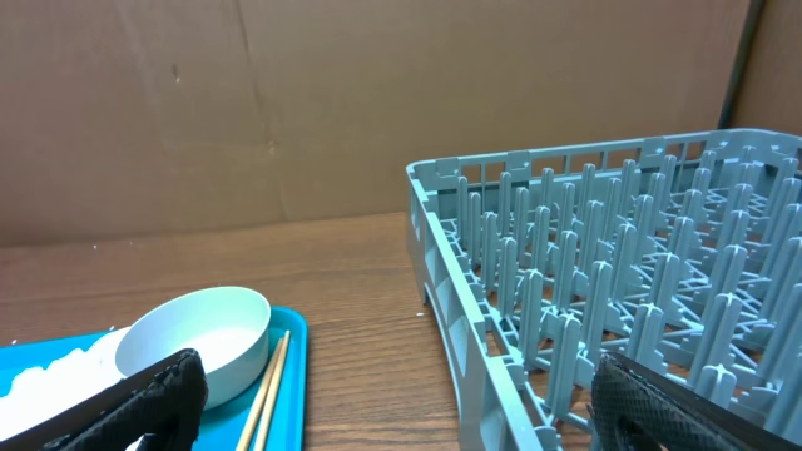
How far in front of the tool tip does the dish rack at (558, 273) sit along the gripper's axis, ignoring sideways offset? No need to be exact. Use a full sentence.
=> Only counting the approach direction, the dish rack at (558, 273) is forward of the fingertip plane by 23 centimeters.
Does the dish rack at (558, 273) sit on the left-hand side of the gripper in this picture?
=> No.
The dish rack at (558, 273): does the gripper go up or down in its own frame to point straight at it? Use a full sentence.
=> For pointing at the dish rack at (558, 273), the required vertical shift in the end effector's frame is down.
